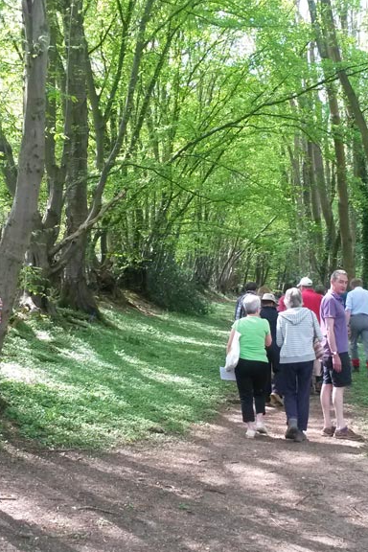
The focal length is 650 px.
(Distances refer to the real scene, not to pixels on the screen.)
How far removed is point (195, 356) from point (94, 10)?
26.2 ft

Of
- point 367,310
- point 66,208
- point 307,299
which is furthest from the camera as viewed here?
point 66,208

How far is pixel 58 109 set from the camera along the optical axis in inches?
583

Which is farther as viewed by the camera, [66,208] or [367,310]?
[66,208]

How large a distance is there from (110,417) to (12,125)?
16.7 ft

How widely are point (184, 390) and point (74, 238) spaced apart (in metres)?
4.10

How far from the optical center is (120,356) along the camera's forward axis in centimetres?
1348

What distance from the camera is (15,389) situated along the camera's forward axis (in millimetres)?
8394

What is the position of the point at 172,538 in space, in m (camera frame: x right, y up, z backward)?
(-0.09, -2.03, -4.89)

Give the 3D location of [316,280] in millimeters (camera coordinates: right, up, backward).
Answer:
(6047, -208, -29371)

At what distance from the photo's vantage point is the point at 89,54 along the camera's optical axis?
14.2 m

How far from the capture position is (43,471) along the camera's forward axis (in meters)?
6.14

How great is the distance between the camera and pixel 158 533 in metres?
4.97

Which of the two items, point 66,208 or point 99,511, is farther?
point 66,208

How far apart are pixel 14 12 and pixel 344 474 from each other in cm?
1040

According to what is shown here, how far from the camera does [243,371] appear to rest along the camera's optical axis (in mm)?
8580

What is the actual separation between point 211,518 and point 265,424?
439cm

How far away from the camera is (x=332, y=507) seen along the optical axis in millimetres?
5830

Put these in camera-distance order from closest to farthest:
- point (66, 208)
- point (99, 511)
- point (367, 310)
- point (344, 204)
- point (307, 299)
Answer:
point (99, 511)
point (307, 299)
point (367, 310)
point (66, 208)
point (344, 204)

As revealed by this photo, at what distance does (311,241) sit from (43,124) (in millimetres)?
24219

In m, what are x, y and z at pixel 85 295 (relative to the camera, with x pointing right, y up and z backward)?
(-2.61, -0.54, -17.39)

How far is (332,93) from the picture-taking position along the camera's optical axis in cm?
1690
